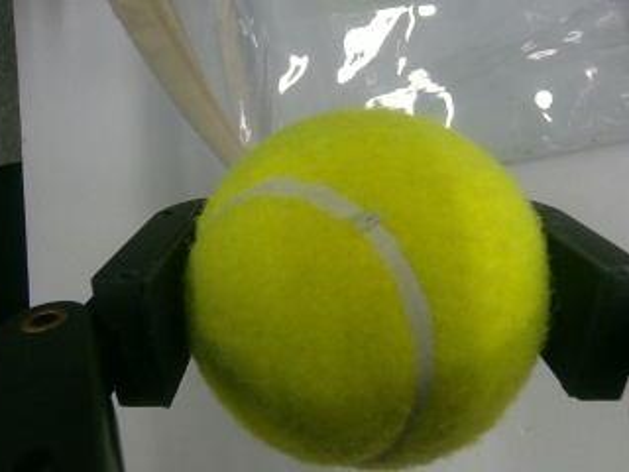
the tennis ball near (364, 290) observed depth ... 6.5 centimetres
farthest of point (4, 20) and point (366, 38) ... Point (4, 20)
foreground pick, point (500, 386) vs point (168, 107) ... Point (500, 386)
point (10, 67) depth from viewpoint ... 106.7 centimetres
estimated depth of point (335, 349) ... 6.5 centimetres
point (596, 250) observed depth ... 7.6 centimetres
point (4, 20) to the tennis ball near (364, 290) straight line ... 141.0 centimetres
